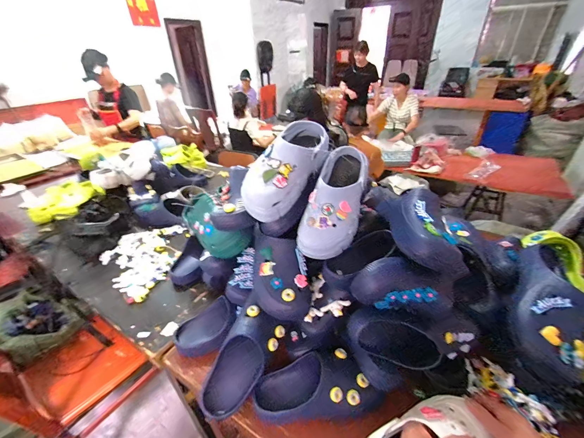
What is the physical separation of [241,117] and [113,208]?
1845 millimetres

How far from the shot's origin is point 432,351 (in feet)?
1.495

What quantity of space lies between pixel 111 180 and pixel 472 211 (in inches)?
101.02

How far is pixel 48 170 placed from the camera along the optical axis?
1.614 metres

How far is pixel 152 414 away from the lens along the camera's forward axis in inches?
48.21

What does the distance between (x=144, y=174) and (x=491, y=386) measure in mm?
1409

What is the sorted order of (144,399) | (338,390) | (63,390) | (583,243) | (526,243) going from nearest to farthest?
1. (338,390)
2. (526,243)
3. (63,390)
4. (144,399)
5. (583,243)

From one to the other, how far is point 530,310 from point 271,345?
52.1 centimetres

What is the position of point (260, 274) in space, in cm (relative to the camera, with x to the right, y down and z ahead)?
(-6.6, 11.7, 54.6)

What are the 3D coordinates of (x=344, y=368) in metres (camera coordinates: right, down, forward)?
(0.110, 0.312, 0.542)

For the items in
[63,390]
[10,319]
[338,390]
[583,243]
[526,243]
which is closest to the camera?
[338,390]

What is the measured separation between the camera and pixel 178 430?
1.167 meters

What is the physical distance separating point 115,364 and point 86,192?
0.763 metres

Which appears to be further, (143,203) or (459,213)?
(459,213)

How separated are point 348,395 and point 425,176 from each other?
186.0 centimetres

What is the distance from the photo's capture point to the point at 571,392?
0.495 meters

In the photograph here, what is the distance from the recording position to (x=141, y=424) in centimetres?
120.5

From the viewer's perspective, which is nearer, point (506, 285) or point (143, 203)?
point (506, 285)

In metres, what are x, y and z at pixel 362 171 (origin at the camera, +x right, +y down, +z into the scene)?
(0.150, -0.100, 0.553)

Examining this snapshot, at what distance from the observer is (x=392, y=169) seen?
1.989 meters

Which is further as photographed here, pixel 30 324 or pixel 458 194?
pixel 458 194

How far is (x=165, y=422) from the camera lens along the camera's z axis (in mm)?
1180

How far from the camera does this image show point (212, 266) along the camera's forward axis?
0.706m
